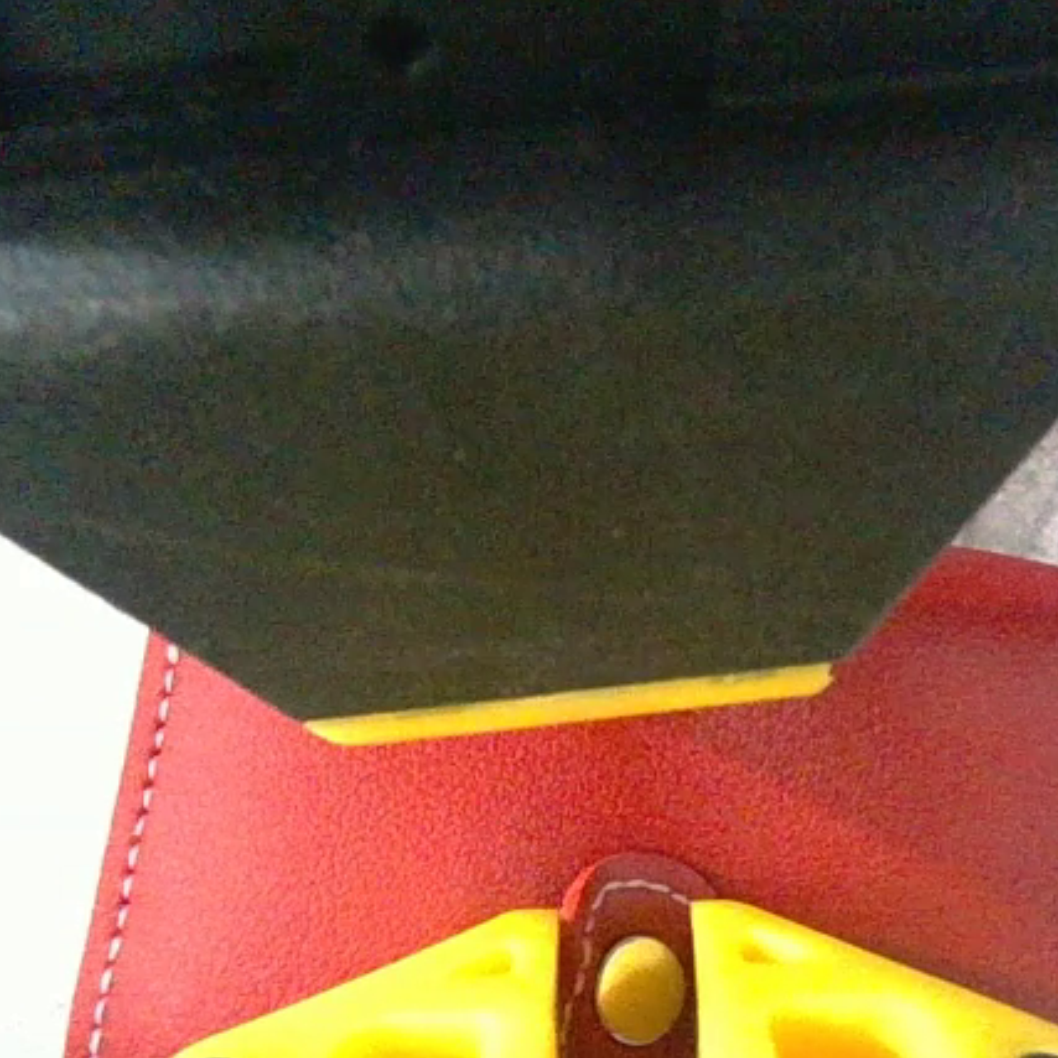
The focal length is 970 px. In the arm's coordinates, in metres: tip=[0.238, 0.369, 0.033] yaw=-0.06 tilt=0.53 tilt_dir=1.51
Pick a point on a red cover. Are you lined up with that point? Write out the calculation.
Red cover: pixel (965, 811)
Where the gripper would land: (628, 954)
Offset right in the picture ~ 0.034 m
Offset up in the picture ~ 0.012 m
Picture right, in the arm's axes = (cos(yaw), sin(yaw)) = (cos(-0.06), sin(-0.06)) = (0.998, -0.060)
Picture up, in the arm's axes = (-sin(yaw), cos(yaw)) = (0.060, 0.998)
Move = offset right * picture right + offset up * picture up = 0.034 * (0.998, -0.060) + 0.012 * (0.060, 0.998) = (0.035, 0.010) m
Goal = tip + move = (0.238, 0.369) + (0.035, 0.010) = (0.273, 0.379) m
Distance to move = sqrt(0.035**2 + 0.010**2) = 0.036 m
Lined up (within 0.02 m)? 0.036 >= 0.02, so no
